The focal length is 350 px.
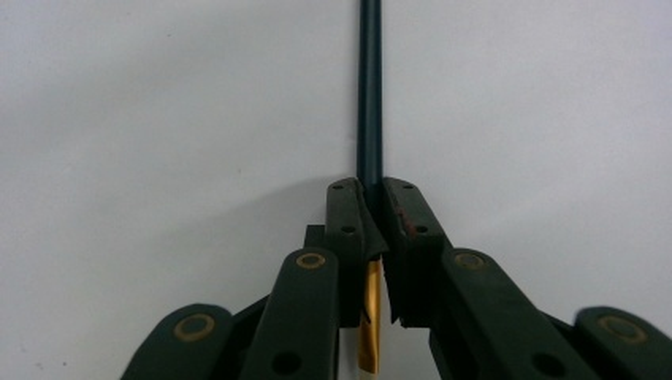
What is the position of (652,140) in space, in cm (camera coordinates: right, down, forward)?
(10.1, -1.6, 10.9)

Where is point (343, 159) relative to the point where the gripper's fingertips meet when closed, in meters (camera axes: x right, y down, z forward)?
(-0.008, -0.017, -0.007)

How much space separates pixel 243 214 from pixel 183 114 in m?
0.035

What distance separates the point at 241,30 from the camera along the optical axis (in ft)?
0.340

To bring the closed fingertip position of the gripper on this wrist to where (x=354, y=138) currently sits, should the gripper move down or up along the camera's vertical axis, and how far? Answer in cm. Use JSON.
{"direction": "up", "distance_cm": 2.4}

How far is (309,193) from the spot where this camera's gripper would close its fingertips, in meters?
0.020

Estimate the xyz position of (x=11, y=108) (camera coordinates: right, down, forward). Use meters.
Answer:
(-0.098, -0.025, 0.103)

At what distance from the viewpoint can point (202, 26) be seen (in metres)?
0.103

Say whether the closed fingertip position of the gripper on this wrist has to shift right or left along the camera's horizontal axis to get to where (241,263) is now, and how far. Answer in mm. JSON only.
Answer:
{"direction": "left", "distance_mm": 39}

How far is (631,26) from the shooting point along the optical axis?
10.6 cm

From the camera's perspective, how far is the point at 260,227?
107 mm

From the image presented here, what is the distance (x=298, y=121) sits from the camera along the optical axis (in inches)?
4.15

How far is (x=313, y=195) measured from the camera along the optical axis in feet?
0.351

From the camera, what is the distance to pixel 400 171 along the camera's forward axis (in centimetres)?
10.5

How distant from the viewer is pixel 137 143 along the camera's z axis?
0.105 m

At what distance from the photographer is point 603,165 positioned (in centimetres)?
10.9

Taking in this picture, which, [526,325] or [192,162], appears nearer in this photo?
[526,325]

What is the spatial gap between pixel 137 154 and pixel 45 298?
0.176ft

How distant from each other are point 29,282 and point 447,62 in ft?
0.479

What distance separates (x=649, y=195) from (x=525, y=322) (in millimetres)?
93

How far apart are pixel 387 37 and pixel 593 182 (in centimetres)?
8.0

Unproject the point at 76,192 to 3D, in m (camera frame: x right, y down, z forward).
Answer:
(-0.080, 0.001, 0.105)

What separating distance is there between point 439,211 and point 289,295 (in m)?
0.064
